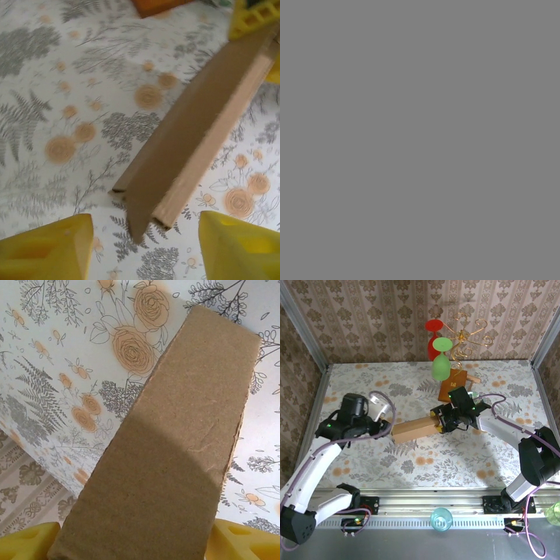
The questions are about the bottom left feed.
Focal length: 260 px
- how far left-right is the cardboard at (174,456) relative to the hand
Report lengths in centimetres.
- The off-center distance of the cardboard at (174,456) from the gripper centerline is 1.4 centimetres right.
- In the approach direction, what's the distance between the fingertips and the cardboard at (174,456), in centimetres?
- Along the gripper's pointing direction, the cardboard at (174,456) lies ahead of the fingertips by 0.6 centimetres.
